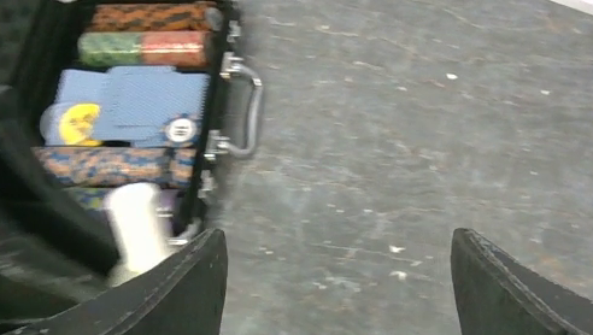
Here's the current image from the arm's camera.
How far back from the lens is the spot at pixel (516, 297) (mm)? Tell me briefly. -> 90 mm or so.
I'm wondering how far the spot at pixel (292, 12) is from the spot at pixel (264, 136). [mm] Tell me briefly. -> It's about 169 mm.
So how far is the spot at pixel (63, 224) from the spot at pixel (571, 200) (mm)? Tell me briefly. -> Estimated: 433 mm.
In three-dimensional space, how far apart are the spot at pixel (377, 313) and the spot at pixel (516, 297) (mm)? Tell me briefly. -> It's about 376 mm.
Of the two, the spot at pixel (571, 200) and the spot at pixel (292, 12), which is closest to the camera? Tell me briefly. -> The nearer one is the spot at pixel (571, 200).
